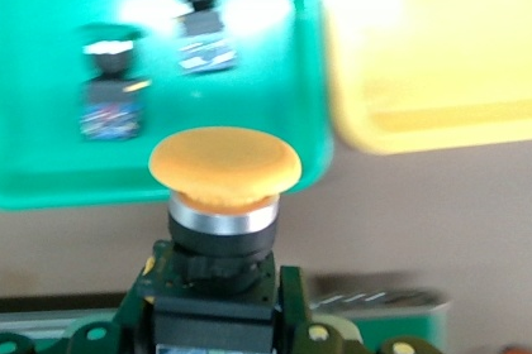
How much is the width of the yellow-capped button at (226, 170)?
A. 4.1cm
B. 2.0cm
A
